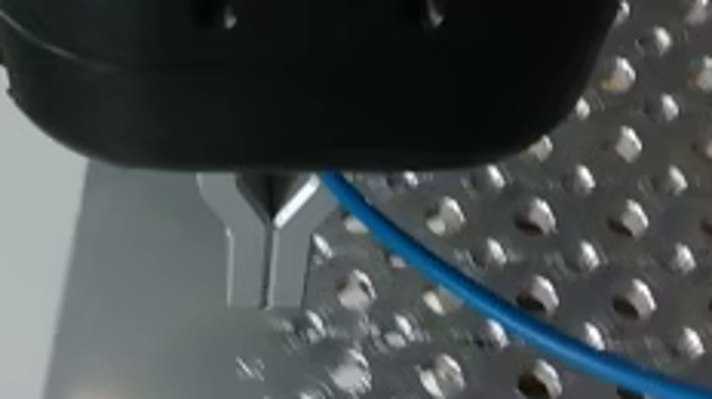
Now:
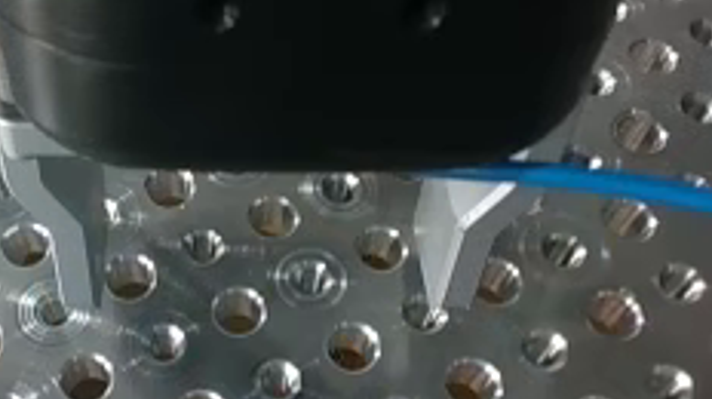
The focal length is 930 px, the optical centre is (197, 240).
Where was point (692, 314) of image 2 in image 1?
out of view
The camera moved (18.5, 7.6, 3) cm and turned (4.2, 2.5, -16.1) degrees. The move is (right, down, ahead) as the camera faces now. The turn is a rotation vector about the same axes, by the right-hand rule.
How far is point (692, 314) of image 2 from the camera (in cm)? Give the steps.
Same point in image 1: out of view, so can't triangulate
Depth by eye: about 15.9 cm
